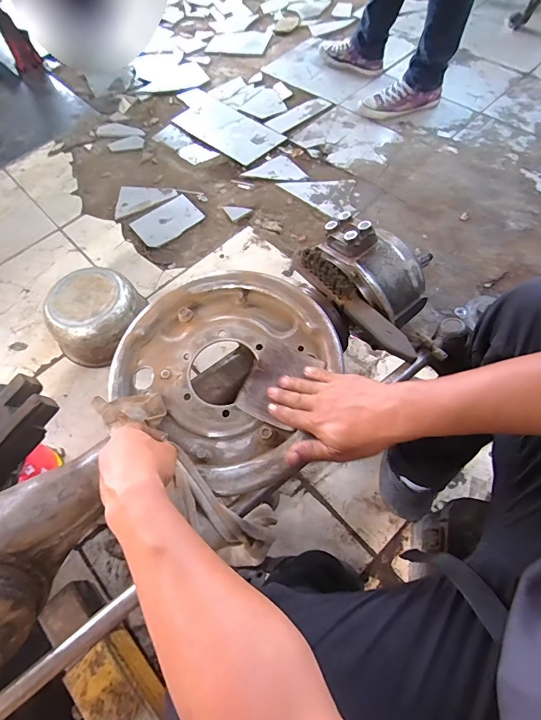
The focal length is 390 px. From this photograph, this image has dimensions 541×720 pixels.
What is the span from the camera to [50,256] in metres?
1.095

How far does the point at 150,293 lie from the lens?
3.425ft

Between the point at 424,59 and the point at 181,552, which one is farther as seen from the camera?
the point at 424,59

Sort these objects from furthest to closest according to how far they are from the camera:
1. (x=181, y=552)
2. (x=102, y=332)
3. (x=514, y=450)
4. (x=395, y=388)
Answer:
(x=102, y=332), (x=514, y=450), (x=395, y=388), (x=181, y=552)

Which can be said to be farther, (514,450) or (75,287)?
(75,287)

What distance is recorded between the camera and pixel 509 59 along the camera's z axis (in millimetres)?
1339

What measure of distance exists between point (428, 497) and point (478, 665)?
37.9cm

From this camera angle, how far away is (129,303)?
0.887 meters

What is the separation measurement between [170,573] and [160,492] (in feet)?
0.217

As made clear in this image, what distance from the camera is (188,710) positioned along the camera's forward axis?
24.1cm

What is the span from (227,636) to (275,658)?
0.033 metres

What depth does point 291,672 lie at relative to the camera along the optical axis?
25.1 cm

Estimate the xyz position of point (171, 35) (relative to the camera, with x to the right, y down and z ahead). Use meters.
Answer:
(-0.412, -1.346, 1.629)

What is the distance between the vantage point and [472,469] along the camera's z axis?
2.526 ft

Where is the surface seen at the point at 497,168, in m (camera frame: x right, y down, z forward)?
(0.652, -0.550, 1.128)

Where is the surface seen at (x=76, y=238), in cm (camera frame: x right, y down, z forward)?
(-55.7, -35.0, 113.2)

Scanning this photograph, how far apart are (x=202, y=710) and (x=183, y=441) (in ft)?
0.934

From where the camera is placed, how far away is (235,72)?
149.7 centimetres

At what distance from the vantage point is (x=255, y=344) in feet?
1.725

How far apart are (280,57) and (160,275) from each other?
3.570ft

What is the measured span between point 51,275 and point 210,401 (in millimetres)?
799

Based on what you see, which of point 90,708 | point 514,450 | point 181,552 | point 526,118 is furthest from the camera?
point 526,118

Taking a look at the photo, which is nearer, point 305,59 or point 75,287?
point 75,287
